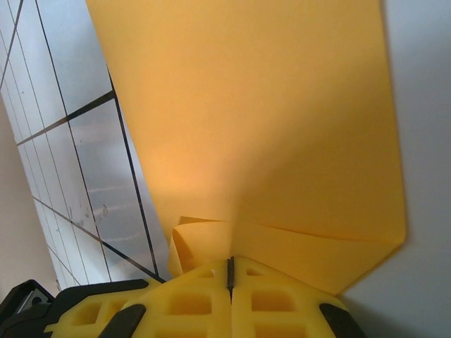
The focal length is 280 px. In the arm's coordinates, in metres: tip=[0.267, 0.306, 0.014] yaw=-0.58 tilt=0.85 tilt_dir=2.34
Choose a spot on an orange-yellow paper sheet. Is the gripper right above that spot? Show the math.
Orange-yellow paper sheet: pixel (257, 102)
Spot straight below the gripper: (238, 270)
Offset right in the image ≈ 0.009 m
Offset up in the image ≈ 0.056 m
Image right, in the arm's axes = (cos(yaw), sin(yaw)) = (cos(-0.58), sin(-0.58)) = (0.836, -0.548)
Image up, in the arm's axes = (-sin(yaw), cos(yaw)) = (0.548, 0.836)
Move = offset right * image right + offset up * image up = 0.009 * (0.836, -0.548) + 0.056 * (0.548, 0.836) = (0.038, 0.042) m
New position = tip + move = (0.267, 0.306) + (0.038, 0.042) = (0.305, 0.348) m
Length of the move = sqrt(0.038^2 + 0.042^2) = 0.057 m
Lined up (within 0.02 m)? 0.057 >= 0.02, so no
